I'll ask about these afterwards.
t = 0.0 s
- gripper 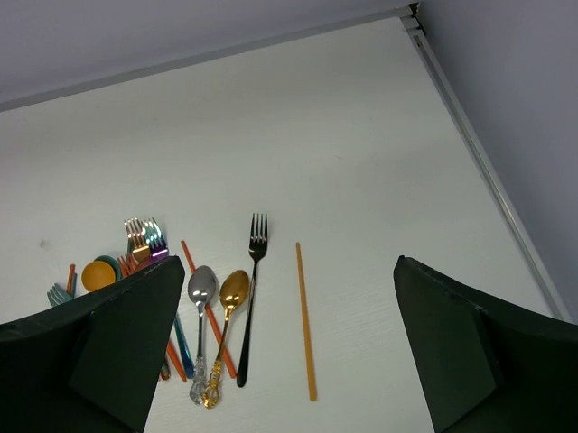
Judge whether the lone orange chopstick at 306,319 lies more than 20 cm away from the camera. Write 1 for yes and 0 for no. 1
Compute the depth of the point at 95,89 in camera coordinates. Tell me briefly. Maybe 58.9 cm.
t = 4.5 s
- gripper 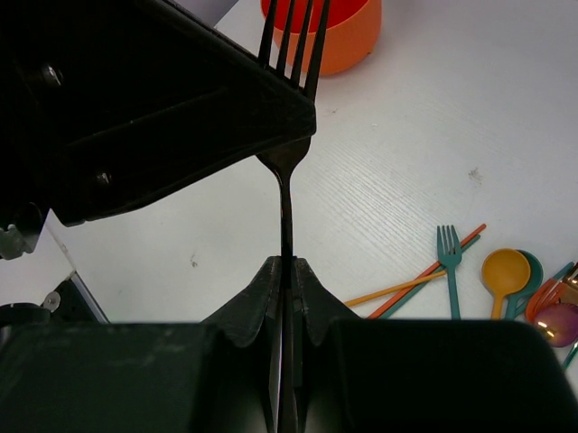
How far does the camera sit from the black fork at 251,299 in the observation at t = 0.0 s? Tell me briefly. 44.4 cm, roughly.
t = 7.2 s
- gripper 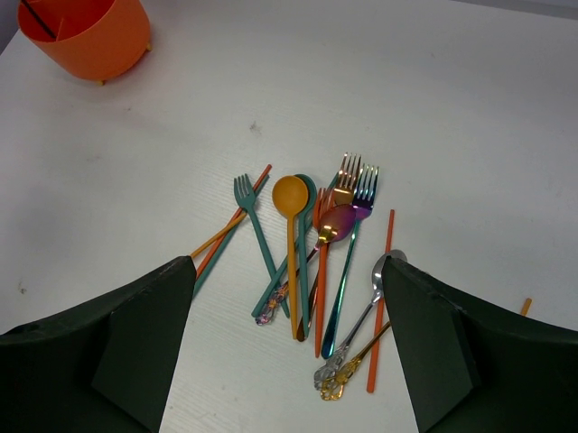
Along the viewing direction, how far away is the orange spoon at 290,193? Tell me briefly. The depth is 40.1 cm.
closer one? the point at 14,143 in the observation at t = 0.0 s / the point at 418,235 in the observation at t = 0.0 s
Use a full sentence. The closer one is the point at 418,235 in the observation at t = 0.0 s.
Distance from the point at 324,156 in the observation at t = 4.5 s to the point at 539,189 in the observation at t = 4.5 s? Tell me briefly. About 24.1 cm, straight-line.
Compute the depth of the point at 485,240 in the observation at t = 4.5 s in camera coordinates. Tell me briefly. 37.2 cm from the camera.
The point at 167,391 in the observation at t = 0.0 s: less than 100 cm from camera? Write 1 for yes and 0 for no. 1
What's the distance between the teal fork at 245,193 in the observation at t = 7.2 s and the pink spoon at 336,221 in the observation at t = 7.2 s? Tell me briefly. Estimated: 11.3 cm.
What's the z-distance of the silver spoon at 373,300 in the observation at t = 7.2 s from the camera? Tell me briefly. It's roughly 36.4 cm from the lens.
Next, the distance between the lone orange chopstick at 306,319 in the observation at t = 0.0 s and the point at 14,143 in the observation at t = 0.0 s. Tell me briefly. It's about 53.3 cm.
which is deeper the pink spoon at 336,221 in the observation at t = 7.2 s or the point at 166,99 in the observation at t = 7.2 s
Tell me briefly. the point at 166,99 in the observation at t = 7.2 s
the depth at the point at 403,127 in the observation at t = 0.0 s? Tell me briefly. Maybe 52.4 cm.
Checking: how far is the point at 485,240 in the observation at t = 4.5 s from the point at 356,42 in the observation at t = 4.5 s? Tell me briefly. roughly 27.5 cm
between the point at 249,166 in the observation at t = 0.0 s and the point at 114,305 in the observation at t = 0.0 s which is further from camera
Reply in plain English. Looks like the point at 249,166 in the observation at t = 0.0 s.
